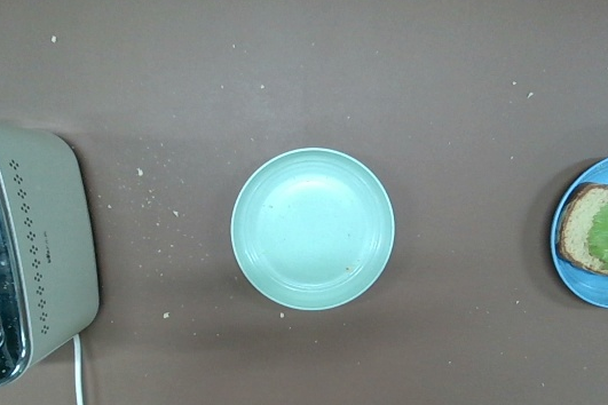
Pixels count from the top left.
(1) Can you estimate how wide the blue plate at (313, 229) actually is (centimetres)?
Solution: approx. 19.8 centimetres
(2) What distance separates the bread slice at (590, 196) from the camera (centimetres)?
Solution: approx. 53.2 centimetres
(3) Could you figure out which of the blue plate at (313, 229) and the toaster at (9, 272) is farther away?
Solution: the blue plate
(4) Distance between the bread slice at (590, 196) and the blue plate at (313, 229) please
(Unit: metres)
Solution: approx. 0.338 metres
